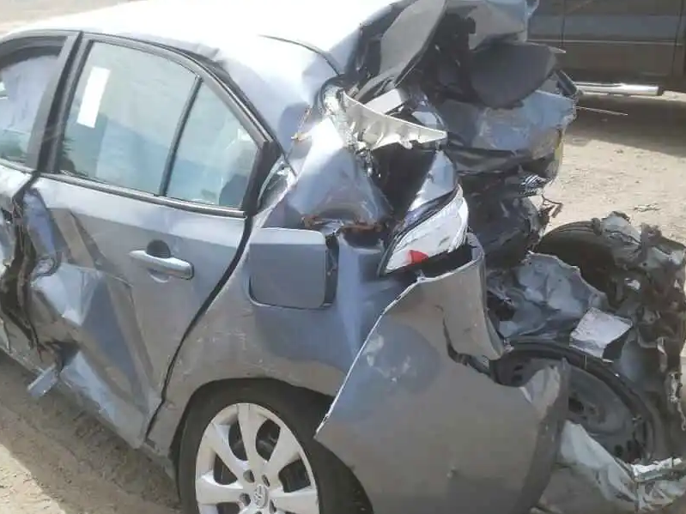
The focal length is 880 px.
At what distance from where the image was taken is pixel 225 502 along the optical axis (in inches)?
102

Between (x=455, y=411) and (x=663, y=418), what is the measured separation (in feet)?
4.05

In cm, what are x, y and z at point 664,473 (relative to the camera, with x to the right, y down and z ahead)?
(101, 68, 276)

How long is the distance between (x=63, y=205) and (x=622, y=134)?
6496 millimetres

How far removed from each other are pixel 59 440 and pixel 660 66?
19.7 ft

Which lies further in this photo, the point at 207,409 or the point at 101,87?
the point at 101,87

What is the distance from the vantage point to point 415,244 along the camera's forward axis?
2199 mm

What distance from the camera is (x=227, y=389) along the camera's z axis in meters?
2.53

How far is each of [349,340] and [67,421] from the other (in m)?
2.02

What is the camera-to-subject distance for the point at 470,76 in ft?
10.0

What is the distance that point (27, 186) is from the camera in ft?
10.8

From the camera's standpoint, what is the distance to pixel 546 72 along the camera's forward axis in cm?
302

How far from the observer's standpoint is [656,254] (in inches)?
134

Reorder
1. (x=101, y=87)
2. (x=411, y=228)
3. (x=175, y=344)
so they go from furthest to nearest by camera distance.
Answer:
(x=101, y=87) → (x=175, y=344) → (x=411, y=228)

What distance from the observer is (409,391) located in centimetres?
217

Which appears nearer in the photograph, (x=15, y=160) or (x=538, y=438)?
(x=538, y=438)

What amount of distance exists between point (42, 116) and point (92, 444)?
134 centimetres

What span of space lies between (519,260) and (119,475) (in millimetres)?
1779

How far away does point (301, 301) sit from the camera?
89.9 inches

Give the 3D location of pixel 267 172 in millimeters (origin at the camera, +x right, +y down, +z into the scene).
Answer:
(-217, -242, 2521)

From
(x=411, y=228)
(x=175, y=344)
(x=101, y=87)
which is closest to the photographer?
(x=411, y=228)

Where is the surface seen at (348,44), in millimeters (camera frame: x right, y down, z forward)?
(15, -656, 2742)

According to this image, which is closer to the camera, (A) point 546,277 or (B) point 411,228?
(B) point 411,228
